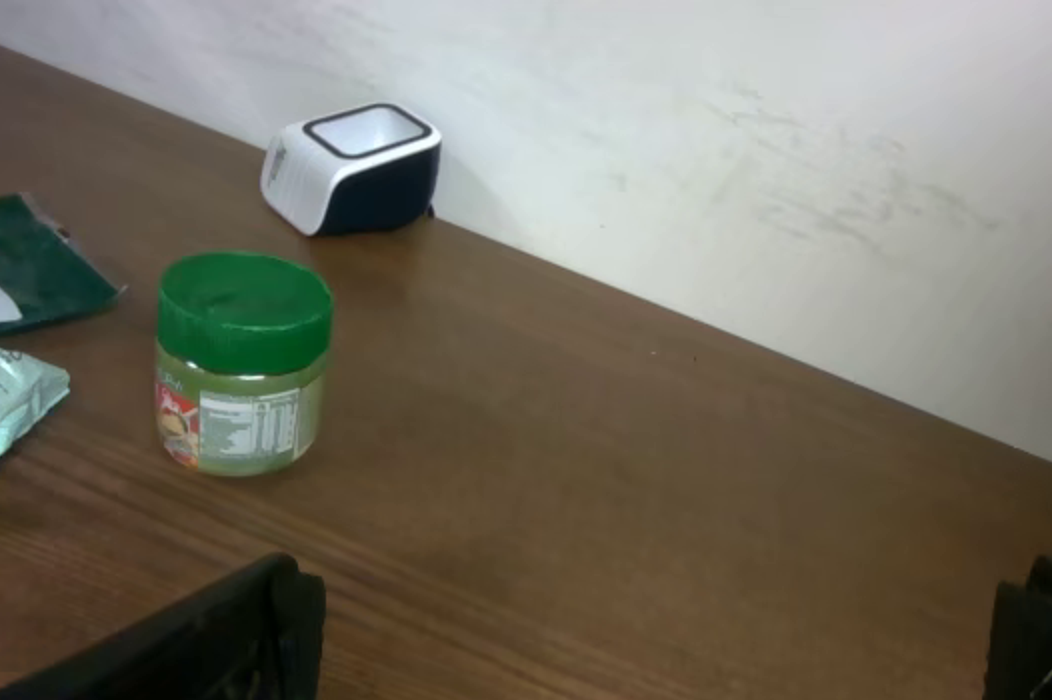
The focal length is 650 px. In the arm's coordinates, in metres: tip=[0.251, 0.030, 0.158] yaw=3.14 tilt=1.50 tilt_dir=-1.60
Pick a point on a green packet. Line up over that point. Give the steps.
Green packet: pixel (51, 289)
Spot straight below the gripper: below the picture
Error right in the picture ≈ -0.276 m
Error up in the picture ≈ 0.254 m
Picture right, in the arm's axes = (cos(yaw), sin(yaw)) = (cos(3.14), sin(3.14)) = (-1.000, 0.002)
Picture up, in the arm's axes = (-sin(yaw), cos(yaw)) = (-0.002, -1.000)
Move = error right × picture right + error up × picture up = -0.276 × (-1.000, 0.002) + 0.254 × (-0.002, -1.000) = (0.275, -0.255) m
New position = tip + move = (0.251, 0.030) + (0.275, -0.255) = (0.526, -0.225) m
Length of the move = √(0.275² + (-0.255)²) = 0.375 m
Lined up to begin with (within 0.02 m)? 0.375 ≥ 0.02, so no
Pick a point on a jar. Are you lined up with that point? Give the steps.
Jar: pixel (245, 303)
Spot straight below the gripper: below the picture
Error right in the picture ≈ -0.139 m
Error up in the picture ≈ 0.177 m
Picture right, in the arm's axes = (cos(yaw), sin(yaw)) = (cos(3.14), sin(3.14)) = (-1.000, 0.002)
Picture up, in the arm's axes = (-sin(yaw), cos(yaw)) = (-0.002, -1.000)
Move = error right × picture right + error up × picture up = -0.139 × (-1.000, 0.002) + 0.177 × (-0.002, -1.000) = (0.139, -0.177) m
New position = tip + move = (0.251, 0.030) + (0.139, -0.177) = (0.390, -0.147) m
Length of the move = √(0.139² + (-0.177)²) = 0.225 m
Lined up (within 0.02 m)? 0.225 ≥ 0.02, so no
